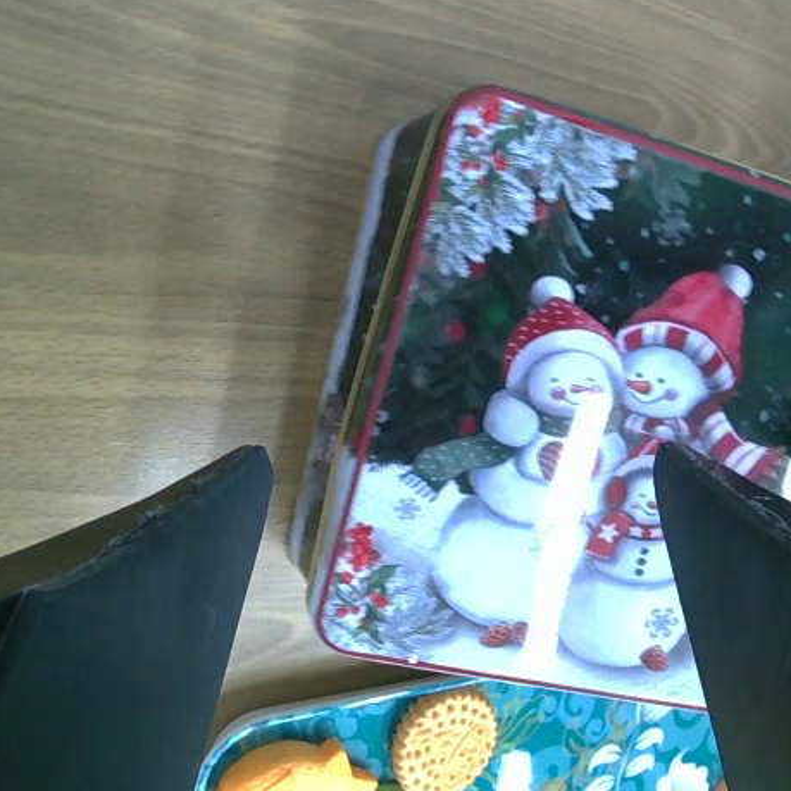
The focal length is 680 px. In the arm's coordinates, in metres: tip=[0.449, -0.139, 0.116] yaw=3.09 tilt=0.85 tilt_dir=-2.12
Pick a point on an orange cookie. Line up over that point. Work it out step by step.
Orange cookie: at (442, 740)
Going straight down, the gripper lands at: (387, 425)
Gap right in the picture ≈ 0.040 m
Gap up in the picture ≈ -0.147 m
Picture right, in the arm's axes = (cos(yaw), sin(yaw)) = (cos(3.09), sin(3.09)) = (-0.999, 0.052)
Picture up, in the arm's axes = (-sin(yaw), cos(yaw)) = (-0.052, -0.999)
Move = gap right * picture right + gap up * picture up = 0.040 * (-0.999, 0.052) + (-0.147) * (-0.052, -0.999) = (-0.032, 0.149) m
New position = tip + move = (0.449, -0.139) + (-0.032, 0.149) = (0.417, 0.010) m
Distance to move = sqrt((-0.032)^2 + 0.149^2) = 0.152 m
Lined up before moving (within 0.02 m)? 0.152 >= 0.02, so no
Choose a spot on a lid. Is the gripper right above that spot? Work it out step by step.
Lid: at (652, 395)
Going straight down, the gripper lands at: (387, 425)
Gap right in the picture ≈ 0.073 m
Gap up in the picture ≈ 0.006 m
Picture right, in the arm's axes = (cos(yaw), sin(yaw)) = (cos(3.09), sin(3.09)) = (-0.999, 0.052)
Picture up, in the arm's axes = (-sin(yaw), cos(yaw)) = (-0.052, -0.999)
Move = gap right * picture right + gap up * picture up = 0.073 * (-0.999, 0.052) + 0.006 * (-0.052, -0.999) = (-0.073, -0.002) m
New position = tip + move = (0.449, -0.139) + (-0.073, -0.002) = (0.376, -0.141) m
Distance to move = sqrt((-0.073)^2 + (-0.002)^2) = 0.073 m
Lined up (within 0.02 m)? 0.073 >= 0.02, so no
